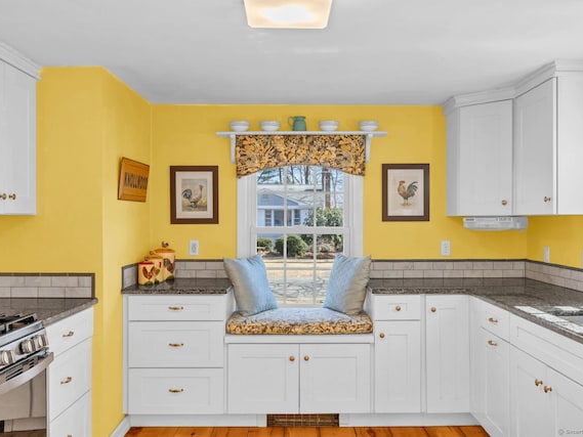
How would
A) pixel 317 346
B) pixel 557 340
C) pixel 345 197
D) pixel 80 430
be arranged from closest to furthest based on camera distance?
pixel 557 340, pixel 80 430, pixel 317 346, pixel 345 197

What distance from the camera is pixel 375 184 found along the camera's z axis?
12.6 ft

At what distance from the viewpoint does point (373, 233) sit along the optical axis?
383 cm

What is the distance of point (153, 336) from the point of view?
326 centimetres

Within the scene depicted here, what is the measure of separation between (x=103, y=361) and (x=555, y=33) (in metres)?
3.04

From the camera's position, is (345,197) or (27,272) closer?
(27,272)

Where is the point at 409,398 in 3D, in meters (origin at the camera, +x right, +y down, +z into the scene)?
(0.79, 1.21, 3.27)

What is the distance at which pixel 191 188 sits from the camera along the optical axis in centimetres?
386

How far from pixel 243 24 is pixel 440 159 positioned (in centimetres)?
211

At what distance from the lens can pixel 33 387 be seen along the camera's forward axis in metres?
2.20

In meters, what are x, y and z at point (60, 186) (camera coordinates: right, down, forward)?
(-1.35, -0.19, 2.91)

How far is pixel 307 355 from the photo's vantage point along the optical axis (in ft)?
10.6

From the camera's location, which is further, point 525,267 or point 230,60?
point 525,267

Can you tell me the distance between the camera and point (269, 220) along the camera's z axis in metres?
3.96

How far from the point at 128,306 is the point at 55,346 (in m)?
0.81

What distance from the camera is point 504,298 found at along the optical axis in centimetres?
287

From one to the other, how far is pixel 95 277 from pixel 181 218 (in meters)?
1.05

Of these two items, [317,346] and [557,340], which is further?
[317,346]

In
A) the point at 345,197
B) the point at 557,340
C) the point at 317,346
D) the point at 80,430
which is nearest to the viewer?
the point at 557,340

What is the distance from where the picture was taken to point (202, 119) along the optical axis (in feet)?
12.6

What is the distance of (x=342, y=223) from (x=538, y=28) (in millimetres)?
2032

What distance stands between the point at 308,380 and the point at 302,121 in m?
1.86

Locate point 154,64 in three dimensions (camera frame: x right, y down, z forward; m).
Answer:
(-0.79, -0.89, 2.87)
